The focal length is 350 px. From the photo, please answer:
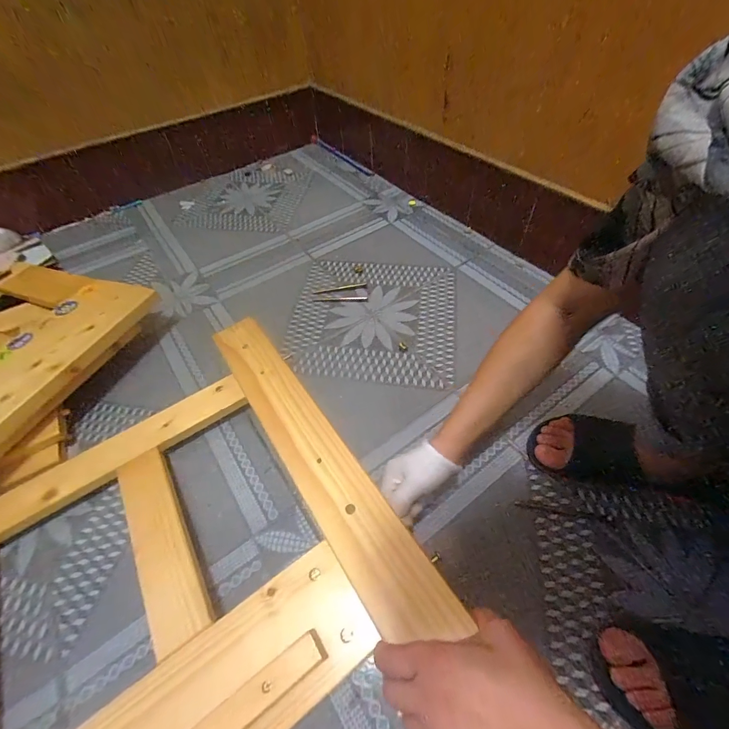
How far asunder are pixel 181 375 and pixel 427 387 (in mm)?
435

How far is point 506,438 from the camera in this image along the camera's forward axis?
52.4 cm

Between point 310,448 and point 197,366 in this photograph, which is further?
point 197,366

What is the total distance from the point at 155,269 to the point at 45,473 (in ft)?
1.60

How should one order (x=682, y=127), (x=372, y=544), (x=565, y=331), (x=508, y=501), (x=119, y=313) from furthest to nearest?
(x=119, y=313) → (x=508, y=501) → (x=565, y=331) → (x=372, y=544) → (x=682, y=127)

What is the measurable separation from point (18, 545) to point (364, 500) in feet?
1.58

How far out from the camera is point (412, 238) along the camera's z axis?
83.3 cm

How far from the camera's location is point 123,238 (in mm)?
862

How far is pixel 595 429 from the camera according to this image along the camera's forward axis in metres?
0.48

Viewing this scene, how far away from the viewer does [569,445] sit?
0.47 metres

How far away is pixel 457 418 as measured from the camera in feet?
1.38

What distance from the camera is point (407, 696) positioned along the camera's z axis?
243 millimetres

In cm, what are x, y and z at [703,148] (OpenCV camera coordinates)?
(18.2, -11.6, 18.6)

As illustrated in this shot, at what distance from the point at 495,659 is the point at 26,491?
23.65 inches

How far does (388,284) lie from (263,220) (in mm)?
410

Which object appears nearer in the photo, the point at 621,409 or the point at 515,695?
the point at 515,695

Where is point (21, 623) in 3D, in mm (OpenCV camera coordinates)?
(-404, 305, 409)

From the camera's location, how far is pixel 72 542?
46.1cm

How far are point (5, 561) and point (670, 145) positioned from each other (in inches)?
30.86

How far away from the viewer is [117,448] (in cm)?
50.3

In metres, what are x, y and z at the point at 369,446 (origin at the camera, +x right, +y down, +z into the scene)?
(0.008, 0.125, 0.527)

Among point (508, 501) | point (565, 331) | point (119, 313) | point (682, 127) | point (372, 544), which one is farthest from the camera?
point (119, 313)

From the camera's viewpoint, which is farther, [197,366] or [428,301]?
[428,301]
